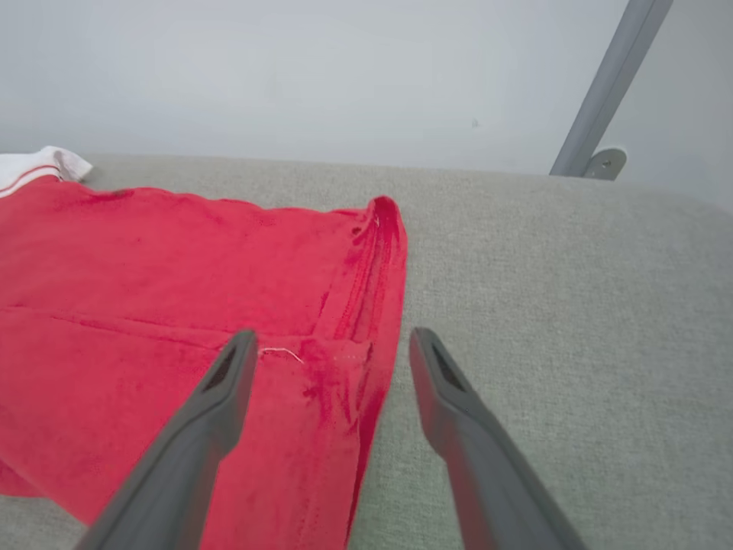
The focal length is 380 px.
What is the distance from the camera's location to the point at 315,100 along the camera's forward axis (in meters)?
0.44

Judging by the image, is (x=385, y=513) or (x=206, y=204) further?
(x=206, y=204)

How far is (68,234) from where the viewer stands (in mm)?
247

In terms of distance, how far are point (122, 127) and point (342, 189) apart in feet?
1.26

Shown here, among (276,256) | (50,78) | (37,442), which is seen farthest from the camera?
(50,78)

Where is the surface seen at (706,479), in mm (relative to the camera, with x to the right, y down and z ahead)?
(157, 95, 184)

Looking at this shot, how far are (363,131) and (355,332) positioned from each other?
334 millimetres

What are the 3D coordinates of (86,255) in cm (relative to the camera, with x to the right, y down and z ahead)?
(-18.8, -1.3, 23.4)

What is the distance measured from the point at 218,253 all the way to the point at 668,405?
267 millimetres

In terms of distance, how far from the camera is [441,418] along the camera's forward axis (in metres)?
0.09

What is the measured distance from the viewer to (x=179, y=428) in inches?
2.69

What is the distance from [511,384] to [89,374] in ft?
0.71

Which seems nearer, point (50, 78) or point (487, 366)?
point (487, 366)

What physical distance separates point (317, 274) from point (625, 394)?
0.581 ft

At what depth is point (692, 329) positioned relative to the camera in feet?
0.78

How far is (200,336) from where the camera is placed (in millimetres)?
191

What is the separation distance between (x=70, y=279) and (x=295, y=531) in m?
0.20

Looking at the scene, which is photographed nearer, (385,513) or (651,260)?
(385,513)

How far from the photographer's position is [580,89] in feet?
1.37

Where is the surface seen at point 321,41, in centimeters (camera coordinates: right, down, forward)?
(-4.6, -24.3, 38.8)

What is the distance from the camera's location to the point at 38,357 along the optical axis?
177mm

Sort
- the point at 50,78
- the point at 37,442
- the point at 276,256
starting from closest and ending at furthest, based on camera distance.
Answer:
the point at 37,442 → the point at 276,256 → the point at 50,78

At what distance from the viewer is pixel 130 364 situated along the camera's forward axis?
17.9 cm
